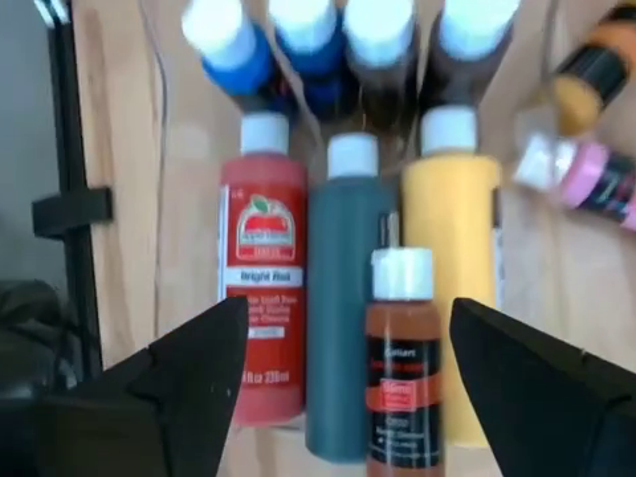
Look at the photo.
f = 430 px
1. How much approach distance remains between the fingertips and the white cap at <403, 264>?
~2.8 inches
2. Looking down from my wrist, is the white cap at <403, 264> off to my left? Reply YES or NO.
NO
